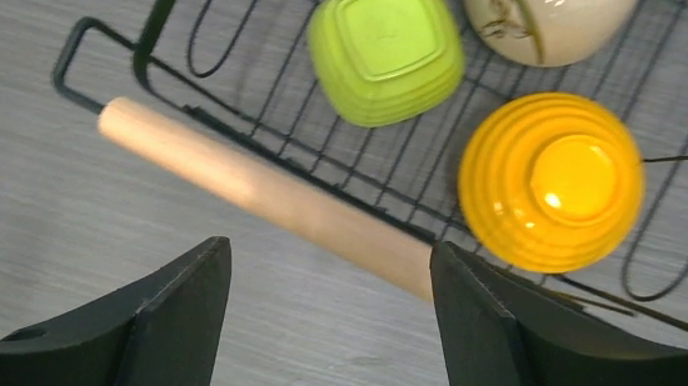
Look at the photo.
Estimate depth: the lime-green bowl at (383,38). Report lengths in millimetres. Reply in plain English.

Measured from the camera, the lime-green bowl at (383,38) is 308 mm away.

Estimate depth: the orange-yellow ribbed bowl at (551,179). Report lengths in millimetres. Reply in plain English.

Measured from the camera, the orange-yellow ribbed bowl at (551,179) is 299 mm away.

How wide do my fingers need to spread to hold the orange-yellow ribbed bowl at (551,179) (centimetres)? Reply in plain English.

In reality, the orange-yellow ribbed bowl at (551,179) is 11.5 cm wide.

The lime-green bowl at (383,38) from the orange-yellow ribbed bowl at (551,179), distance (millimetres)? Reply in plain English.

The 3D distance between the lime-green bowl at (383,38) and the orange-yellow ribbed bowl at (551,179) comes to 136 mm.

